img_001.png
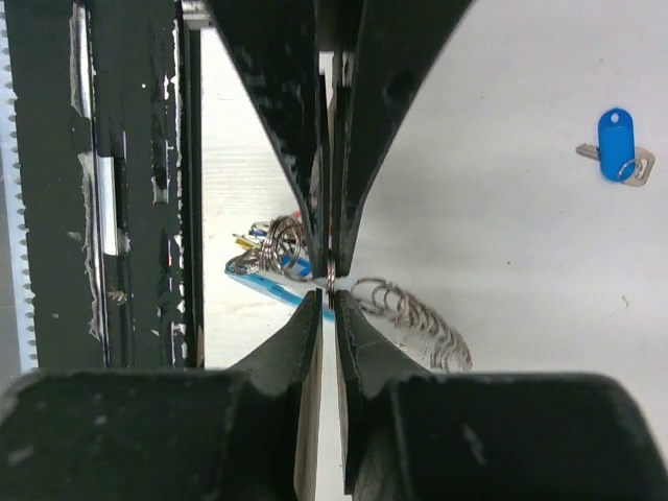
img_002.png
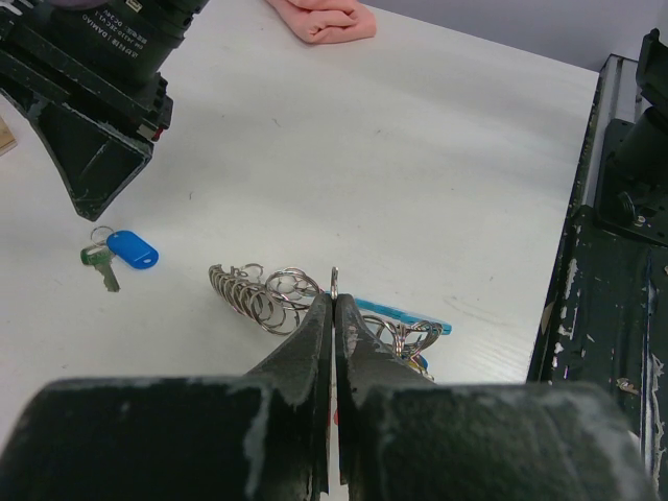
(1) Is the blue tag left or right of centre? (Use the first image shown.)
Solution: Right.
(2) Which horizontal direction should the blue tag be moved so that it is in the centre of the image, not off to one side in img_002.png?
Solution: Right.
